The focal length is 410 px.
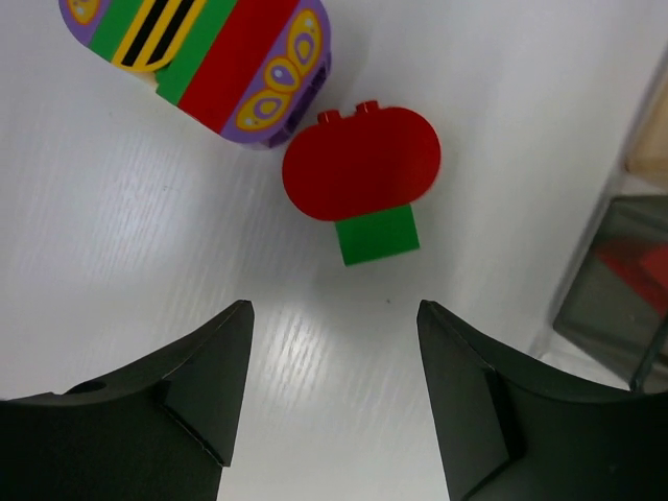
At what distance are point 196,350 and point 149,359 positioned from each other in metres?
0.011

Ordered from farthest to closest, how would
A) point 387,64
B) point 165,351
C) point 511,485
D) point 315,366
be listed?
point 315,366 → point 387,64 → point 165,351 → point 511,485

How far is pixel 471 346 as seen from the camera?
4.01 inches

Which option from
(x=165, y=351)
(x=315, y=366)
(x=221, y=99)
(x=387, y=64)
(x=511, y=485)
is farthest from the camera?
(x=315, y=366)

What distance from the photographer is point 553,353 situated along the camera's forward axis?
20.8cm

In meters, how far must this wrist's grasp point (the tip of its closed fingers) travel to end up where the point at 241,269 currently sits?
0.068

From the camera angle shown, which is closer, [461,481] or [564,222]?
[461,481]

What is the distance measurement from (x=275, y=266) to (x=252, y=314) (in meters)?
0.025

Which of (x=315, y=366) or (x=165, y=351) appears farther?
(x=315, y=366)

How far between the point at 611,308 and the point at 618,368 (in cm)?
2.7

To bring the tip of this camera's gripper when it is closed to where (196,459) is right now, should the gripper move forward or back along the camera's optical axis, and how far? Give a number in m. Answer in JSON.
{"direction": "back", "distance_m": 0.057}

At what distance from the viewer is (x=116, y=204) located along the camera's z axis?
0.191 m

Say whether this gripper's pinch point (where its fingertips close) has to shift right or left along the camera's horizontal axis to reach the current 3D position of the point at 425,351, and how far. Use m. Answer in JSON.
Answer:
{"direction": "right", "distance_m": 0.032}

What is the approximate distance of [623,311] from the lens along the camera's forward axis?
16.0 cm

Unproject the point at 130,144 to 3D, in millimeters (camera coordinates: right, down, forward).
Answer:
(-96, -51, 187)

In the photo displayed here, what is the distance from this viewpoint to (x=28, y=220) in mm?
191

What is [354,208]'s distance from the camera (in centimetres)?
16.3

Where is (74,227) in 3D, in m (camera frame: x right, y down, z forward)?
(-0.126, -0.013, 0.192)

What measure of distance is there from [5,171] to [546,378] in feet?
0.759

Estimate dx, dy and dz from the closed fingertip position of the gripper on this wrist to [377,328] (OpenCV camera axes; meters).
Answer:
(0.020, 0.014, 0.055)

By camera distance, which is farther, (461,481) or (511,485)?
(461,481)

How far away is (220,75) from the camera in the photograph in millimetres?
154

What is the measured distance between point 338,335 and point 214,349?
0.105 m

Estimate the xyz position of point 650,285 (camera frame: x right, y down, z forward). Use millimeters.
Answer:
(118, 11, 155)

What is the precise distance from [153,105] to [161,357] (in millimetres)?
134

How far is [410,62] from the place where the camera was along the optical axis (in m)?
0.184

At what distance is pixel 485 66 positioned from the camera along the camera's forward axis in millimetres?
185
